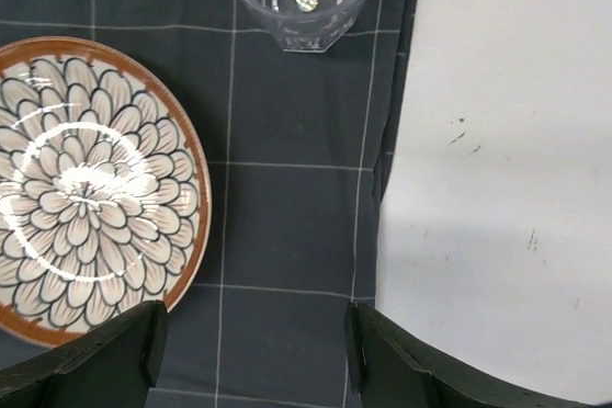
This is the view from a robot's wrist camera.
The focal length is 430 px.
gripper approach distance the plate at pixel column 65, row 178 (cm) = 16.1
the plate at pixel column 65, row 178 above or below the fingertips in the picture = above
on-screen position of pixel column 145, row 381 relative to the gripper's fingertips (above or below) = below
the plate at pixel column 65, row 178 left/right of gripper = left
